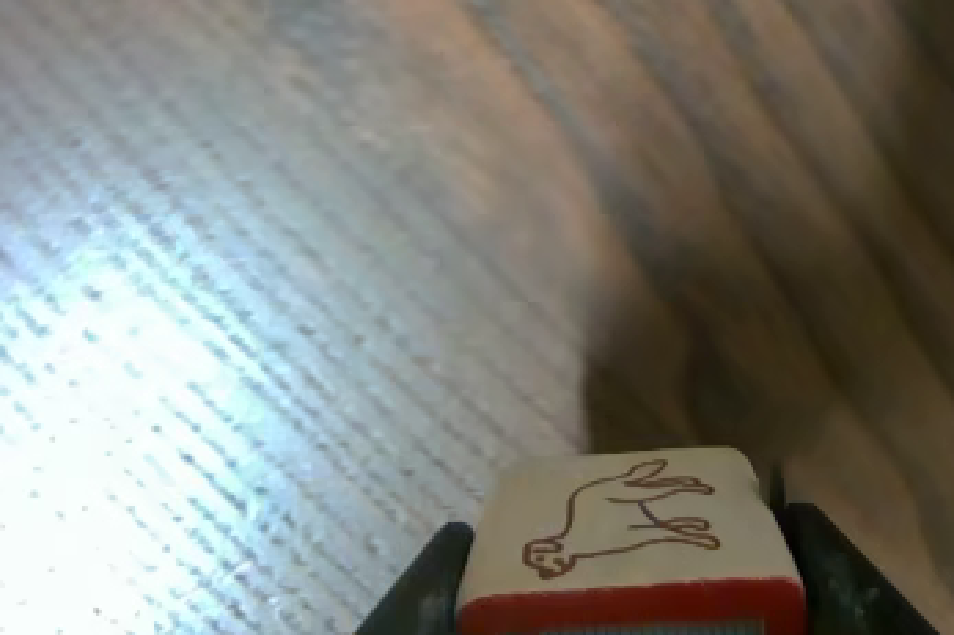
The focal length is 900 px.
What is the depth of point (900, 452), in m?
0.13
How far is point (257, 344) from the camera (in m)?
0.12
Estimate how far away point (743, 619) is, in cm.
7.2
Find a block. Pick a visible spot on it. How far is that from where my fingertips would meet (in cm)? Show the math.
Where the fingertips would meet: pixel (605, 593), depth ≈ 9.5 cm
Block: pixel (630, 595), depth ≈ 7.2 cm
Ahead = object depth - fingertip depth = 7.2 - 9.5 = -2.3 cm
Right of the fingertips ≈ 0.2 cm
Down from the fingertips ≈ -0.8 cm
Distance = √(ahead² + right² + down²) = √((-2.3)² + 0.2² + (-0.8)²) = 2.4 cm
